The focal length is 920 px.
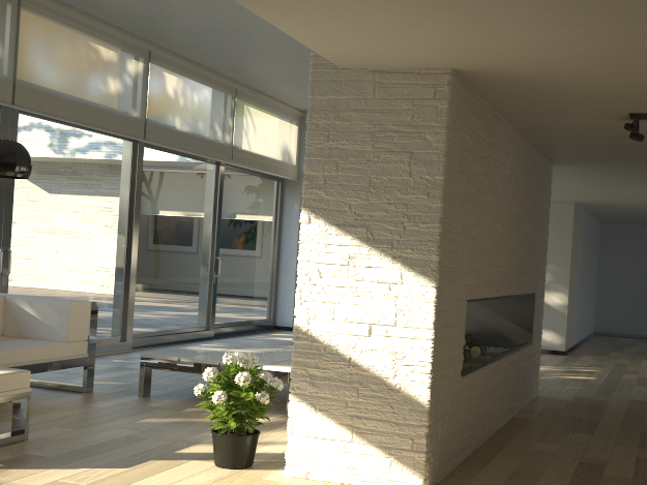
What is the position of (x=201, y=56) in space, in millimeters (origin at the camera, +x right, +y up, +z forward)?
(-1255, 1926, 9684)

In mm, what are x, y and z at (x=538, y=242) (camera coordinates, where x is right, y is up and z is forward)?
(1686, 1, 7091)

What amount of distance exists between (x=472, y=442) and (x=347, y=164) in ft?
6.01

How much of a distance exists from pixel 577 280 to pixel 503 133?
24.2ft

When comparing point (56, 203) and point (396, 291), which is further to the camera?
point (56, 203)

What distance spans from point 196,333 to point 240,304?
1394mm

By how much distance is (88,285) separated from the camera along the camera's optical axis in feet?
28.2

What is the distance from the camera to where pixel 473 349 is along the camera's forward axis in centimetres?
646

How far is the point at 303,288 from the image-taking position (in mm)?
4392

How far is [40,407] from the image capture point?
19.3 feet

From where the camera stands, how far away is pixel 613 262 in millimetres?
15538

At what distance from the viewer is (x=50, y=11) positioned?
308 inches

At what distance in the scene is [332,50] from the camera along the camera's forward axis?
13.1 ft

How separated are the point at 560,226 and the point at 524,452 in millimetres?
6677

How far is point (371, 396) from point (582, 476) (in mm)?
1307

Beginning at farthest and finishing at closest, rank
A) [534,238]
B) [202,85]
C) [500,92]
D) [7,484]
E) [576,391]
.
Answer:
[202,85] → [576,391] → [534,238] → [500,92] → [7,484]

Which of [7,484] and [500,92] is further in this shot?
[500,92]

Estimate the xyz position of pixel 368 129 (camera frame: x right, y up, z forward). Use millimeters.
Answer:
(209, 526, 4295)

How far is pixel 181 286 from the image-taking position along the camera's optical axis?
1035 cm

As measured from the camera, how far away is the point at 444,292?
4.27m

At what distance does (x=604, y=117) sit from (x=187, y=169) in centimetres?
605

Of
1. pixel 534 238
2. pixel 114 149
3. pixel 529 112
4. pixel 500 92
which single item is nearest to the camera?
pixel 500 92
